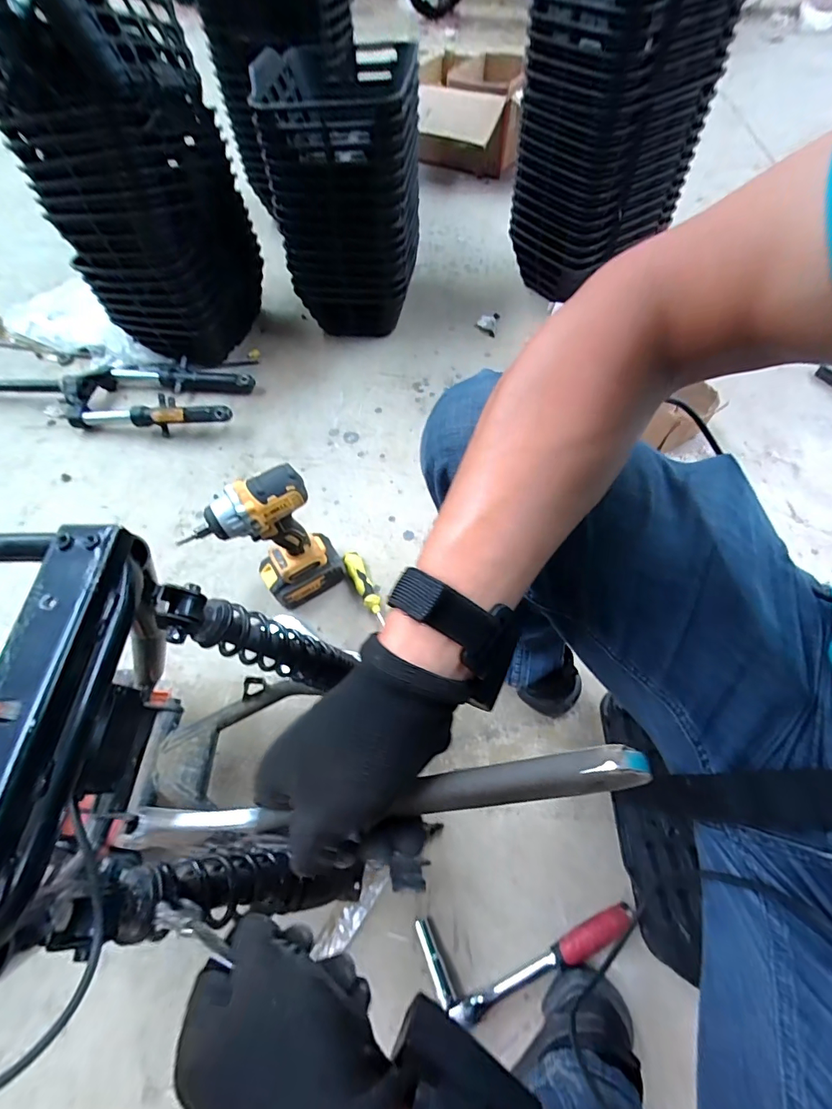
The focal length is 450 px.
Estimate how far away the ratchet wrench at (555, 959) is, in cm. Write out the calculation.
Opposite edges: (417, 937), (634, 921)
Physical size across the line of sight ≈ 24.5 cm
Apparent size = √((634 − 417)² + (937 − 921)²) = 218 px
Depth = focal length × physical size ÷ apparent size = 450 × 24.5 ÷ 218 = 50.6 cm
